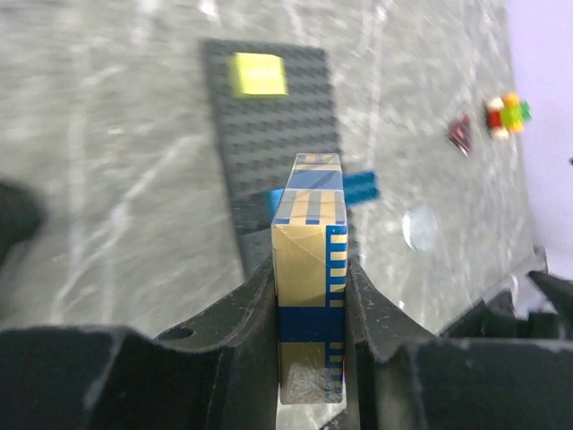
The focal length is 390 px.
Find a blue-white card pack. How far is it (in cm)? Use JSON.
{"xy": [310, 228], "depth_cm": 10.9}
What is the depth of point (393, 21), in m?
0.490
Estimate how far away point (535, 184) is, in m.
0.768
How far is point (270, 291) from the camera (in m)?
0.105
